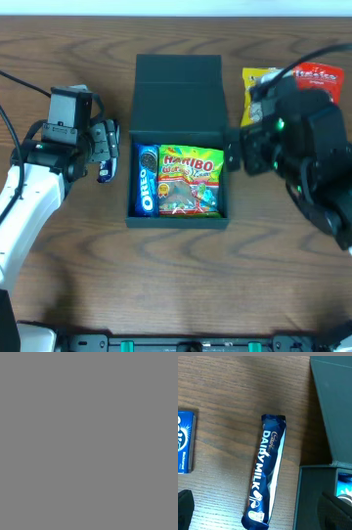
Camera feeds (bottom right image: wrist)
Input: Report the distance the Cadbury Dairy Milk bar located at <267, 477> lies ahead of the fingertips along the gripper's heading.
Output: 0.082 m
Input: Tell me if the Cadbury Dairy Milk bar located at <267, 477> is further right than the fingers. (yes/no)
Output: yes
